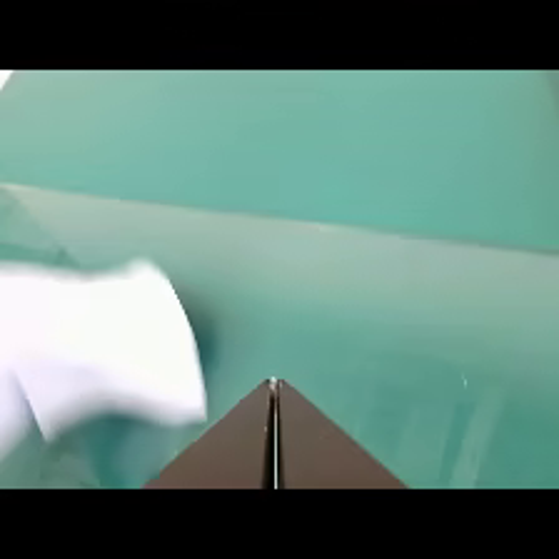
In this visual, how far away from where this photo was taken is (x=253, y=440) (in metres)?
0.124

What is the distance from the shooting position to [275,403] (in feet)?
0.485

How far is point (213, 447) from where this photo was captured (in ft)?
0.394

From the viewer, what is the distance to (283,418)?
0.142 meters

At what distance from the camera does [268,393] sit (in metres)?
0.156

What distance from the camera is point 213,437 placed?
4.93 inches
